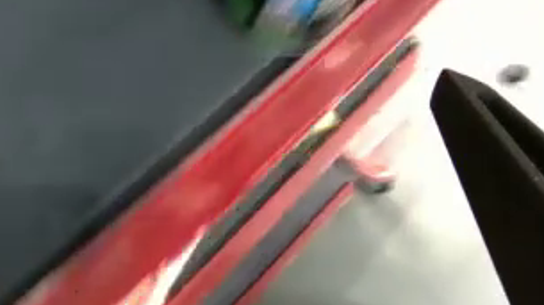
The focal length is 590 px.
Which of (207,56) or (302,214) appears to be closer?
(207,56)

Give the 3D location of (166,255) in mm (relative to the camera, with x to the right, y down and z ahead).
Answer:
(-46, 45, 254)

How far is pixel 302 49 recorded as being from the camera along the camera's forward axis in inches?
11.19

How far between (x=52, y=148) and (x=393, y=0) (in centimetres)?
19.3

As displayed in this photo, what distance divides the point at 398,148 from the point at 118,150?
111.2cm

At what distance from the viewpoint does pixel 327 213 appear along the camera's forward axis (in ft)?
4.03

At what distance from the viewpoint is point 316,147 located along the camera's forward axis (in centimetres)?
76.1

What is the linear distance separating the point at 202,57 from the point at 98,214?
0.291ft

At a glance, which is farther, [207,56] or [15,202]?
[207,56]

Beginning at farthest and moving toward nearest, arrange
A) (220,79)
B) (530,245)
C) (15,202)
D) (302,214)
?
(302,214) > (220,79) > (15,202) > (530,245)

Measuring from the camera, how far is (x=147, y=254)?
243 mm

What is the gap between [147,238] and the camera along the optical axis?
239 mm

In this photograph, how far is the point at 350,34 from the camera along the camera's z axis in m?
0.30

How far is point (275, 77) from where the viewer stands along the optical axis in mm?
275

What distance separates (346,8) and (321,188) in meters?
0.94

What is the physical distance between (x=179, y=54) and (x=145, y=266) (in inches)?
3.82

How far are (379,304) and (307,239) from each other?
7.53 inches

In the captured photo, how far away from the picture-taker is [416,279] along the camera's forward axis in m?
1.33

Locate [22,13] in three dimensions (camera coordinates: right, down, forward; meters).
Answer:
(-0.119, -0.066, 0.260)

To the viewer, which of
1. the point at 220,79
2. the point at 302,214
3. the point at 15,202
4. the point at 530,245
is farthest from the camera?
the point at 302,214

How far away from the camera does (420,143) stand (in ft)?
4.55

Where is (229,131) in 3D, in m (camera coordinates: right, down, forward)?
(-0.019, -0.009, 0.258)
